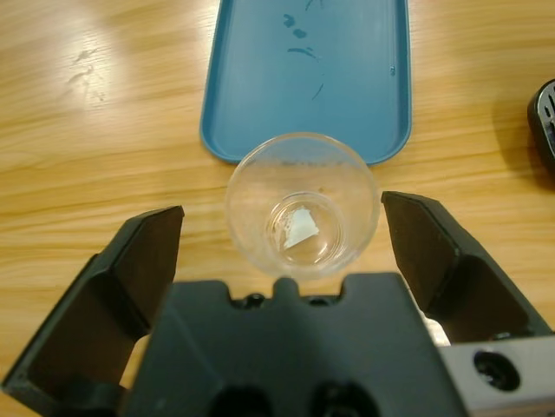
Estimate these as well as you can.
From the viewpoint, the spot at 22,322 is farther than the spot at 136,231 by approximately 13 cm.
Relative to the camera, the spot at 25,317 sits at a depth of 21 cm.
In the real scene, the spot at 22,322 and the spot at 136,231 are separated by 23 cm, point to point.
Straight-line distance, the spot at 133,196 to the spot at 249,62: 16 cm.
